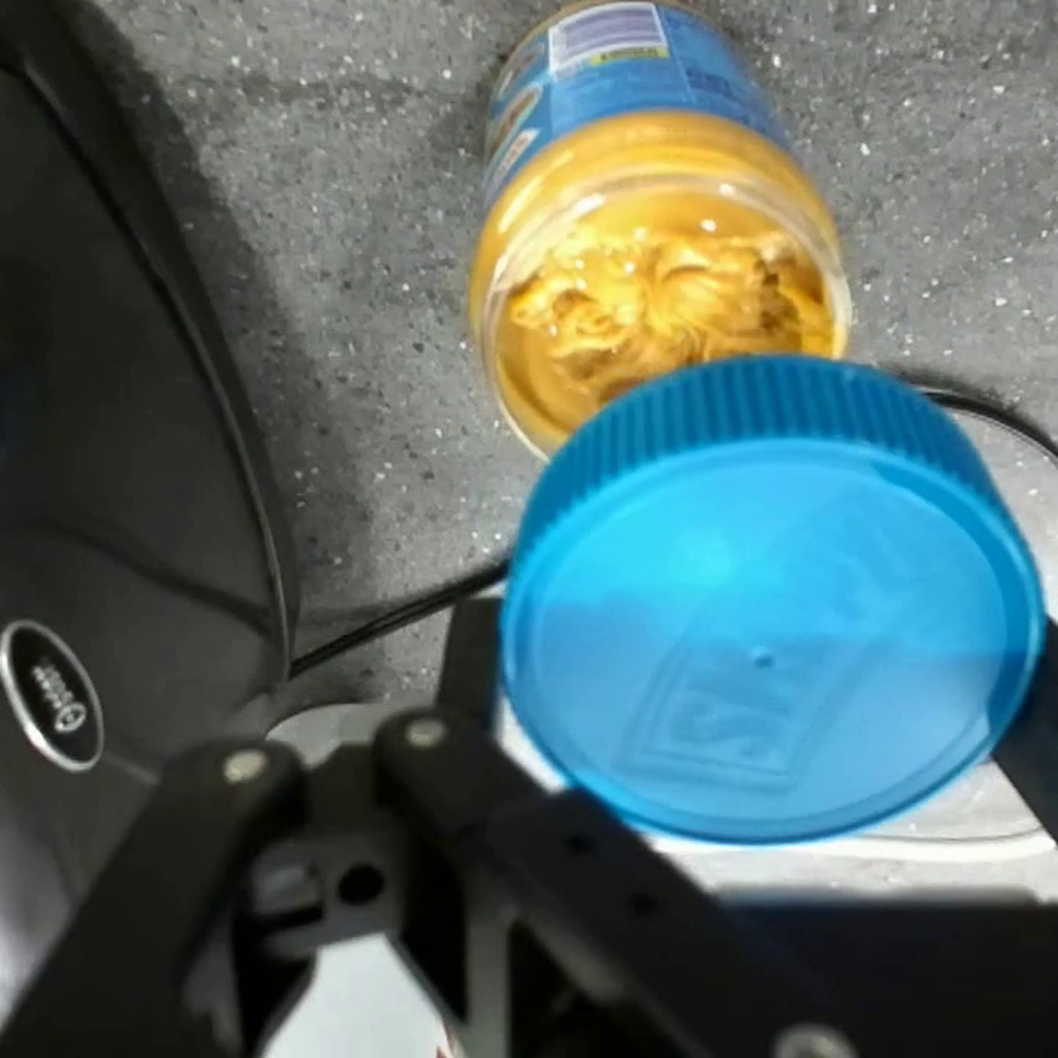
> Give your best guess for how wide the blue lid is.
Around 6.9 centimetres.
> What's the z-distance of the blue lid from the camera?
Around 14.1 centimetres.
